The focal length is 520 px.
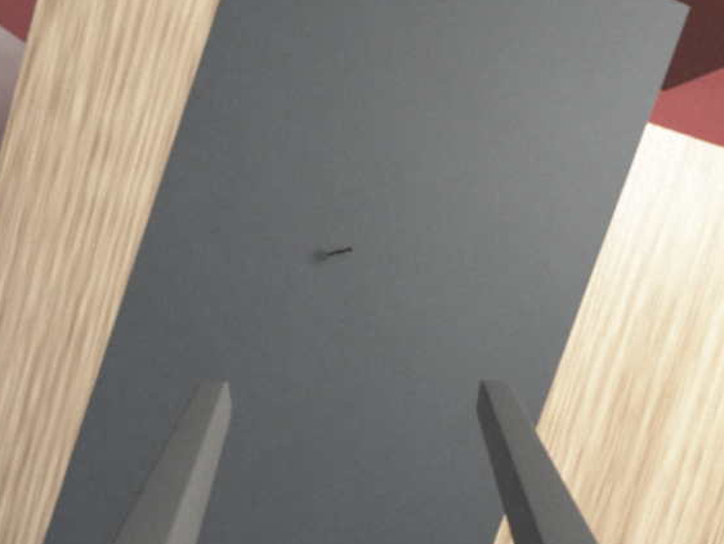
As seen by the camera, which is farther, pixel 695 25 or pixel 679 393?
pixel 695 25

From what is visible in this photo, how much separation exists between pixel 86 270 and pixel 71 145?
8.8 centimetres

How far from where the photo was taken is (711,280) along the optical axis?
42.5 cm

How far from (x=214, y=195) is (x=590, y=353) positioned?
31.6 cm

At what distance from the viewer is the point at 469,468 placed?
1.355 feet

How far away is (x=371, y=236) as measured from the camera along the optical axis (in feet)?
1.284

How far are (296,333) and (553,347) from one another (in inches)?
7.94

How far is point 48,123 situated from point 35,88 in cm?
2.5

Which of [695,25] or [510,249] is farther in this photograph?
[695,25]

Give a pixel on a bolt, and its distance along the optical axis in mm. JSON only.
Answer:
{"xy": [334, 253], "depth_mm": 384}

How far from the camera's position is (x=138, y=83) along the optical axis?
1.202ft

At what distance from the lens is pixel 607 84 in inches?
15.87

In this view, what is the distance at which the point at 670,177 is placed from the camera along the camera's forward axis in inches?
16.35

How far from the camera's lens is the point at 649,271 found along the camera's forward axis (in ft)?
1.375

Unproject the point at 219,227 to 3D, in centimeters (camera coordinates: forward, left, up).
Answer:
(37.9, 10.4, 3.2)

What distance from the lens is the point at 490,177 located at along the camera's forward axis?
15.67 inches

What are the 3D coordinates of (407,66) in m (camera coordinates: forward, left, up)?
(0.385, -0.034, 0.151)
